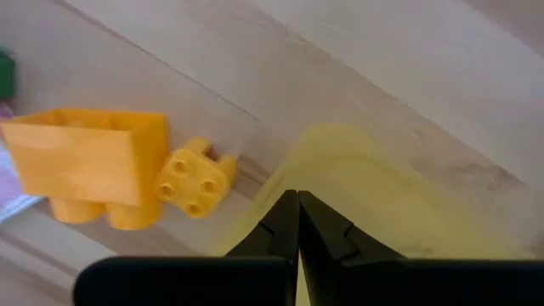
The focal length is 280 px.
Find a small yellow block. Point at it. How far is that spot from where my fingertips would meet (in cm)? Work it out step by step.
Where the fingertips would meet: at (299, 201), depth ~ 10.9 cm
Small yellow block: at (195, 179), depth ~ 13.2 cm
Forward = object depth - fingertip depth = 13.2 - 10.9 = 2.3 cm
Right of the fingertips ~ -4.7 cm
Down from the fingertips ~ -0.7 cm
Distance = sqrt(forward**2 + right**2 + down**2) = sqrt(2.3**2 + (-4.7)**2 + (-0.7)**2) = 5.3 cm
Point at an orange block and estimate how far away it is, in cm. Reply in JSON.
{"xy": [89, 153], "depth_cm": 12.3}
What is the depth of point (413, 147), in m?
0.13
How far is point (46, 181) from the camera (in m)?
0.13
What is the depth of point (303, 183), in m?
0.15
